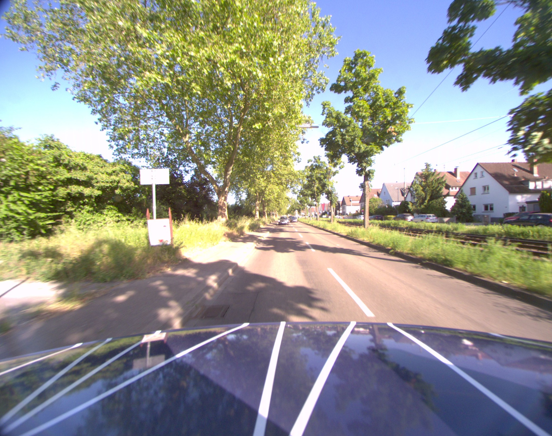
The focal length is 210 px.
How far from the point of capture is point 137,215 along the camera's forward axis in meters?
14.0

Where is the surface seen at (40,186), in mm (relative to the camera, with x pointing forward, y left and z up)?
(8204, 8885, 1186)

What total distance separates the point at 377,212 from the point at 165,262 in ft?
187

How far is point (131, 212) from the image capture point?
1415 cm

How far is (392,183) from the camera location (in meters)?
61.5

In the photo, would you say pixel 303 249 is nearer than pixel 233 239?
Yes

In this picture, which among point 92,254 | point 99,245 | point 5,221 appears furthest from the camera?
point 5,221

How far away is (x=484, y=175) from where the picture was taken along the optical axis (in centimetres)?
3097

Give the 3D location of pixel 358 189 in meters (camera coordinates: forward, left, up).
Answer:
(14.30, -5.83, 2.02)

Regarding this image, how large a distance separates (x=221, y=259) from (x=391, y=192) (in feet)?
206

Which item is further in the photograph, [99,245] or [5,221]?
[5,221]

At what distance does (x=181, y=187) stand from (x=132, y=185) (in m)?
6.80

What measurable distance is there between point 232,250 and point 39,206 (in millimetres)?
7686

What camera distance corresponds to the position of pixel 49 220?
8.81m

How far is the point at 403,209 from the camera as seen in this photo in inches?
1634

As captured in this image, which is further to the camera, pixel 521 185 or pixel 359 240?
pixel 521 185

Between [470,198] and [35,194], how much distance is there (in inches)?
1899

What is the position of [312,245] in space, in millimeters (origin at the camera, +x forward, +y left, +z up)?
(11335, -2014, -1522)

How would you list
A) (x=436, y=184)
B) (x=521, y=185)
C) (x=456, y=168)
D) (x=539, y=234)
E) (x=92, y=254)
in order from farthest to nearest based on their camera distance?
(x=456, y=168) > (x=436, y=184) > (x=521, y=185) > (x=539, y=234) > (x=92, y=254)

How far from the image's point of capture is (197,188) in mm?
22196

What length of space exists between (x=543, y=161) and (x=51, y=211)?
1647cm

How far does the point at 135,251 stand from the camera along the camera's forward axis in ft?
20.0

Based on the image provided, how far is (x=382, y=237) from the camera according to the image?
10.2 meters
